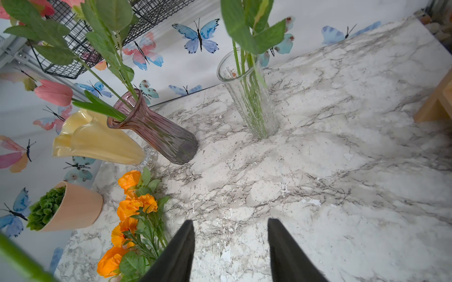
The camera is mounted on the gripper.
Query: Would lifting the creamy yellow vase at 87,138 straight up in the picture leave it on the right side of the image?
Result: no
Query: Placing cropped thumbnails of the creamy yellow vase at 87,138 and the purple vase at 170,139 side by side in their original left-to-right order, which would be at the left end, the purple vase at 170,139 or the creamy yellow vase at 87,138?
Result: the creamy yellow vase
